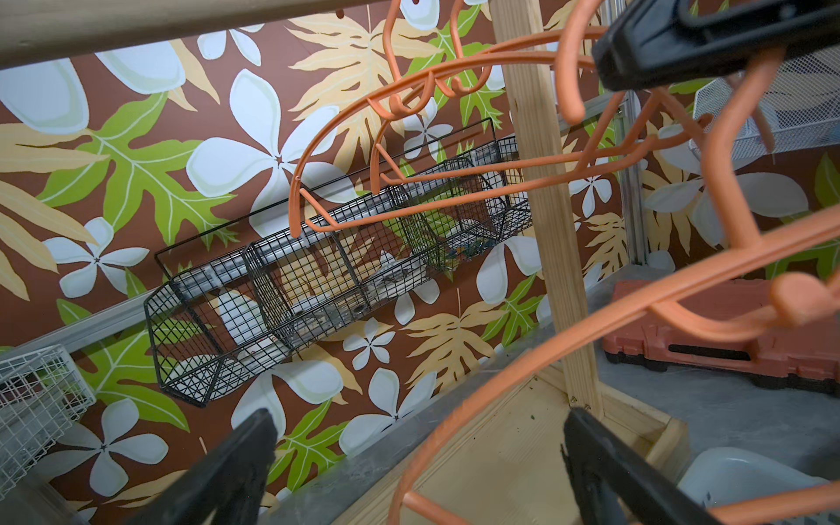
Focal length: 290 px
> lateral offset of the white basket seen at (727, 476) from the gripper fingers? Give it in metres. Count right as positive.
0.282
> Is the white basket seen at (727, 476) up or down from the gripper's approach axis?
down
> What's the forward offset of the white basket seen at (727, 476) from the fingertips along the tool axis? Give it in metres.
0.093
